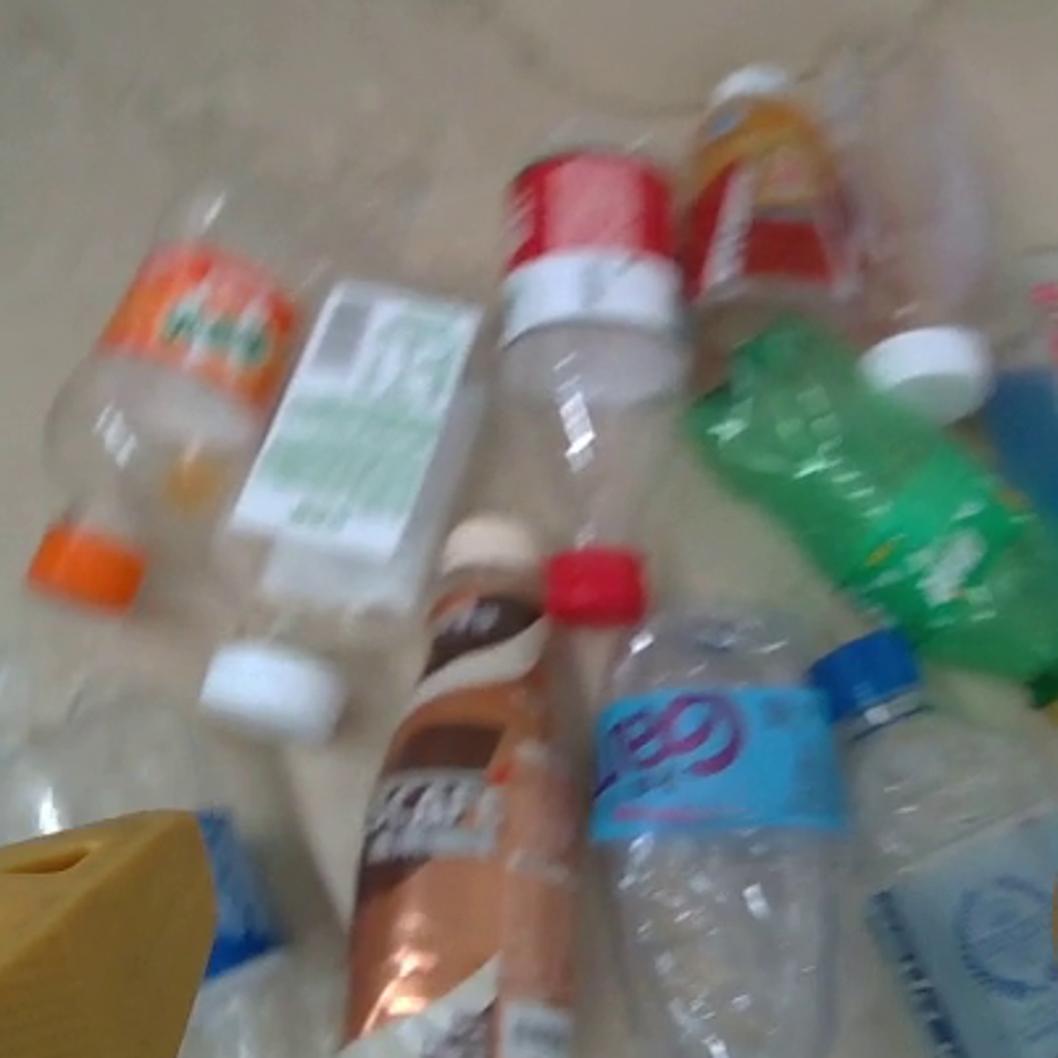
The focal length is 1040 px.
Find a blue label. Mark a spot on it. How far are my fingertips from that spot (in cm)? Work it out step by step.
Where the fingertips would meet: pixel (633, 859), depth ≈ 9.4 cm
Blue label: pixel (740, 756), depth ≈ 27.4 cm
Forward = object depth − fingertip depth = 27.4 − 9.4 = 18.0 cm
Right of the fingertips ≈ 3.0 cm
Down from the fingertips ≈ 3.8 cm
Straight-line distance = √(forward² + right² + down²) = √(18.0² + 3.0² + 3.8²) = 18.6 cm
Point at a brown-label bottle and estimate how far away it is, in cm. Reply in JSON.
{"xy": [459, 1006], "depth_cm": 23.8}
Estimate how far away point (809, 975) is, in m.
0.264
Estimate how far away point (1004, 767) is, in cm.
28.0
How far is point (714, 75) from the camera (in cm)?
43.5
